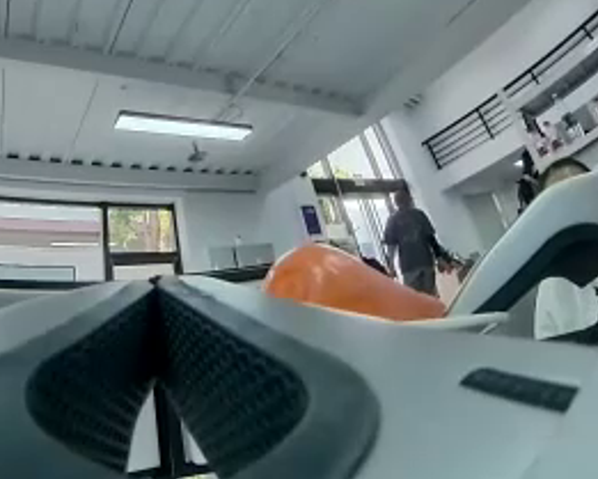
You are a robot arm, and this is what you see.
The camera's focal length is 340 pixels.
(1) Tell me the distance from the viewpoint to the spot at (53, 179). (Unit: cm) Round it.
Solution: Roughly 310 cm
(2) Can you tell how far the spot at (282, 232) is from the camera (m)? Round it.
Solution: Roughly 5.38 m
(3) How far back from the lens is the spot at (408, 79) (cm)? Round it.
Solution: Roughly 343 cm
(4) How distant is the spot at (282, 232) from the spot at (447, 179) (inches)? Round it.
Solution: Roughly 212 in
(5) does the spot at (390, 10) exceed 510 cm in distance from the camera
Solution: No
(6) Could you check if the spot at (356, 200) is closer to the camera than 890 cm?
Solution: Yes
